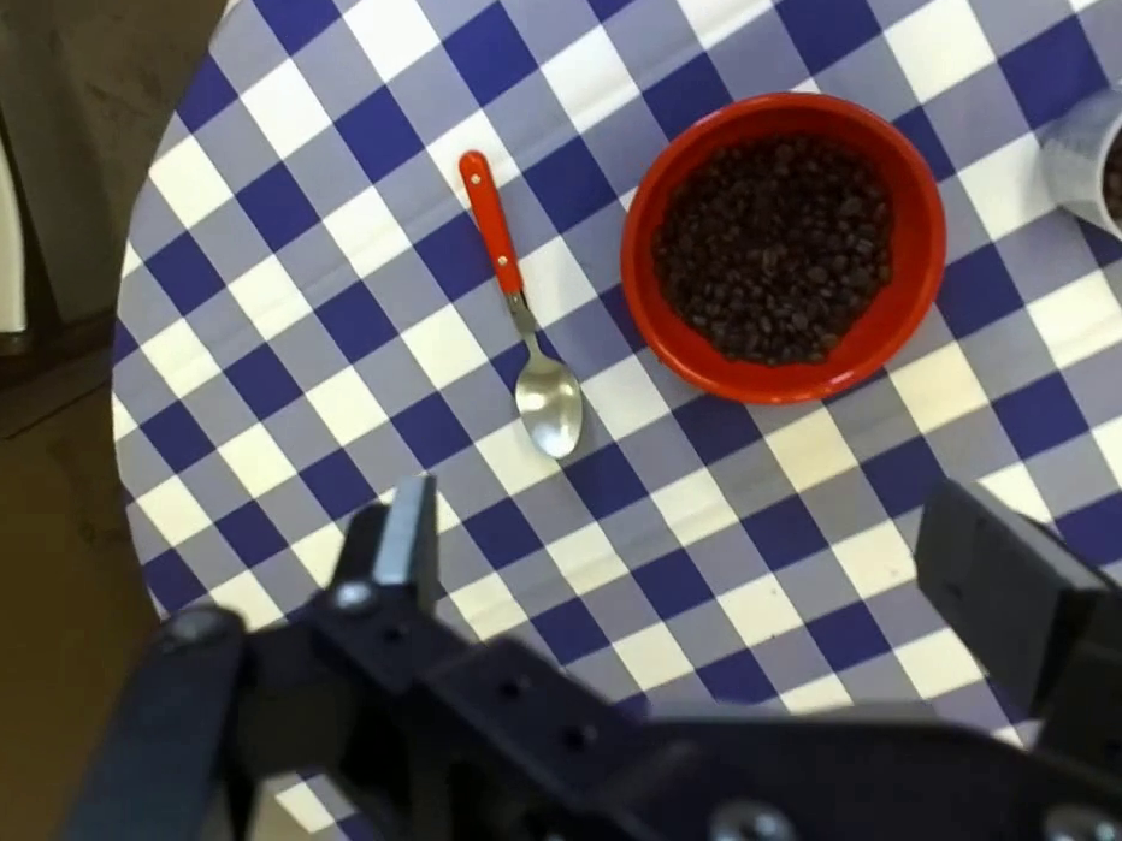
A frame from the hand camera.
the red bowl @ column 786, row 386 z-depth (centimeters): 48.5
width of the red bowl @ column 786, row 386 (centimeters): 16.2
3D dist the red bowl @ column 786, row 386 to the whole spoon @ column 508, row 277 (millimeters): 175
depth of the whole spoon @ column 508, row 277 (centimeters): 53.6
